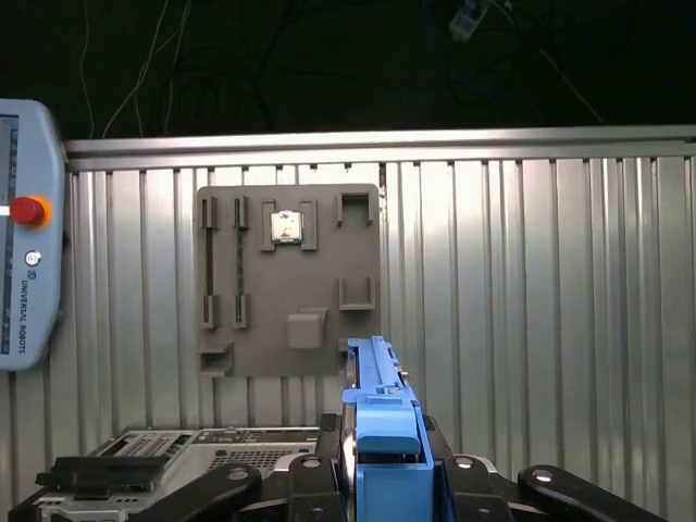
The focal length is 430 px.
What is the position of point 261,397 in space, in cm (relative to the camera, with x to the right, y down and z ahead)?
(-10.0, 15.1, 49.7)

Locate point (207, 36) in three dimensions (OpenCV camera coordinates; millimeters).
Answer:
(-440, -720, 1331)

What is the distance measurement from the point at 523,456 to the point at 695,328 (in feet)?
0.833

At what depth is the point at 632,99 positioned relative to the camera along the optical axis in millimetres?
1345

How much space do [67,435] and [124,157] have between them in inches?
13.07

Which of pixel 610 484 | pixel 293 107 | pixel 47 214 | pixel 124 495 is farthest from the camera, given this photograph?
pixel 293 107

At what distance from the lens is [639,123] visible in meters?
1.349

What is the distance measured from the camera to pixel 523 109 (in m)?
1.345

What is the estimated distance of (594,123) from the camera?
53.10 inches

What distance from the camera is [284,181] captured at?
49.8cm

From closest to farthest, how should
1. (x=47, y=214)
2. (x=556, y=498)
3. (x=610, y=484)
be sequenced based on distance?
(x=556, y=498), (x=47, y=214), (x=610, y=484)

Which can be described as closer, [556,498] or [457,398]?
[556,498]

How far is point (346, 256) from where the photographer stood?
1.610 feet

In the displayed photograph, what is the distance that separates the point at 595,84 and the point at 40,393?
1.595m

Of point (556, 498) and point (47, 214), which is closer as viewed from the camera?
point (556, 498)

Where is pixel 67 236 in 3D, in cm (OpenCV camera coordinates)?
(-32.6, -3.5, 49.6)

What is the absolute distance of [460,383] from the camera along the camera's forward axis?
0.500 m

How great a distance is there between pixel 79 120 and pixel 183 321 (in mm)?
1181

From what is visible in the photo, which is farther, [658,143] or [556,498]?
[658,143]

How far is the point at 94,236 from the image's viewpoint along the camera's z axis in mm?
499

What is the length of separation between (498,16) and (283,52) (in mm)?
684

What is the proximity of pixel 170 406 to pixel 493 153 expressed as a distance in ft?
1.569

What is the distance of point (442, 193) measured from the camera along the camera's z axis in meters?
0.502
